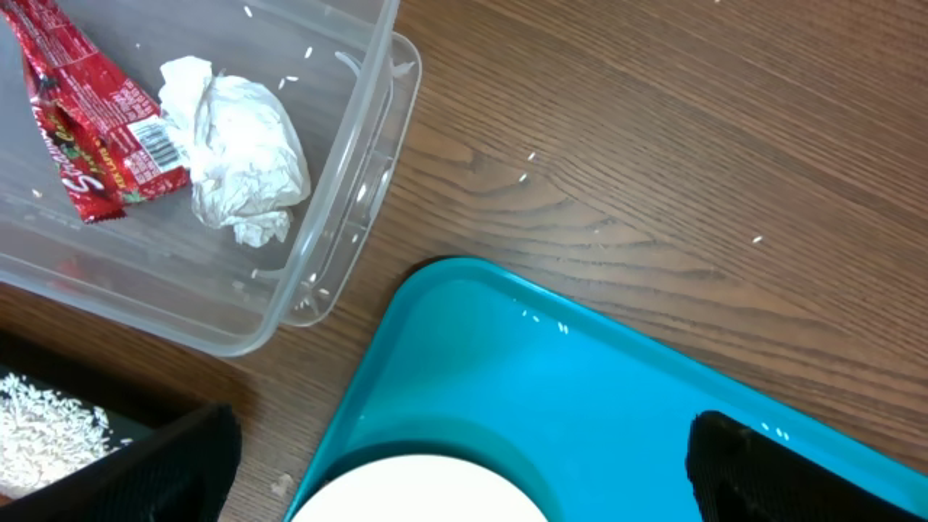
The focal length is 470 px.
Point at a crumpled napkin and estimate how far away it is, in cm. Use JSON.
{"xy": [239, 138], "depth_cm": 25.3}
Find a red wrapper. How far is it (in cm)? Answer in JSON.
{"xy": [87, 122], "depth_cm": 23.4}
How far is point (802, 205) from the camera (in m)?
0.315
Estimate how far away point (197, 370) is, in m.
0.300
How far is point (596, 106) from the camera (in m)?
0.306
